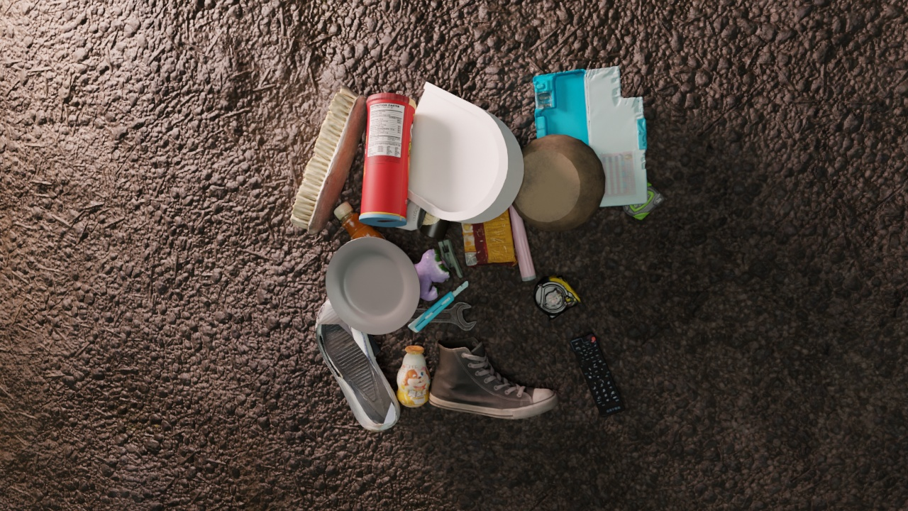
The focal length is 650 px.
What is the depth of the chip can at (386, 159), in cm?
111.3
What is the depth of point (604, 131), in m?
1.05
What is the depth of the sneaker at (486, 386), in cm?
116.8
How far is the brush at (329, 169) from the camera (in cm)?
116.6
